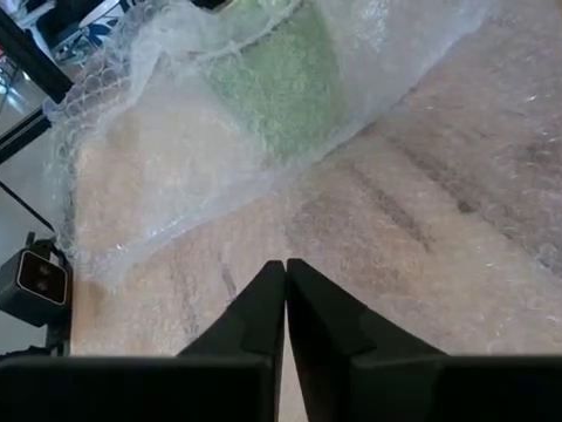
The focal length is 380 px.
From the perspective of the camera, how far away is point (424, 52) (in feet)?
0.998

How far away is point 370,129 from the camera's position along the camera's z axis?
28.1 cm

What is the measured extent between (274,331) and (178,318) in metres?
0.206

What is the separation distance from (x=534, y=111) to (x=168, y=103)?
0.366 metres

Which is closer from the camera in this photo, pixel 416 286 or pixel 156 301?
pixel 416 286

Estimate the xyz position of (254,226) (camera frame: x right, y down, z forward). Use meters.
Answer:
(-0.019, 0.011, 0.272)

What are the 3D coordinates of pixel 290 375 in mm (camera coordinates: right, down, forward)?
(5, 86, 198)

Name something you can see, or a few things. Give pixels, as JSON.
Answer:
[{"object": "mug", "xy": [273, 70]}]

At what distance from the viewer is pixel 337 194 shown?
0.258 meters

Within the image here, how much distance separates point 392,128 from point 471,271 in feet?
0.387

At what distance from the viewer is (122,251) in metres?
0.320

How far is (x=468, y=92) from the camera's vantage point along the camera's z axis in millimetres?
262

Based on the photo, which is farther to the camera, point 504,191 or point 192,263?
point 192,263

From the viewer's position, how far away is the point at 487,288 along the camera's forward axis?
18.6 centimetres

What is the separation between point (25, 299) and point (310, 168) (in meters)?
0.239

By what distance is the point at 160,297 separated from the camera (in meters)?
0.270

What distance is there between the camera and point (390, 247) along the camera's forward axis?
0.219 metres

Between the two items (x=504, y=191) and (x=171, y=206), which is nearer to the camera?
(x=504, y=191)
